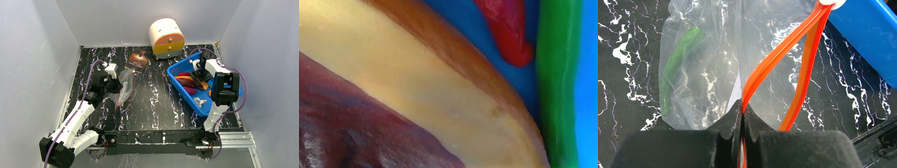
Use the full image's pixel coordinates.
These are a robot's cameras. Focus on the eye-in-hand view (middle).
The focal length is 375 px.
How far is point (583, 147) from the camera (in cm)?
17.2
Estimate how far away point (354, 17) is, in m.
0.087
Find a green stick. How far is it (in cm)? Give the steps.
Location: (559, 34)
Edges: (537, 49), (579, 50)
Apparent span = sqrt((579 - 537)**2 + (50 - 49)**2) = 42 px
True span ~ 1.4 cm
Distance = focal length * true span / apparent span = 375 * 1.4 / 42 = 12.5 cm
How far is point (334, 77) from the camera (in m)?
0.097
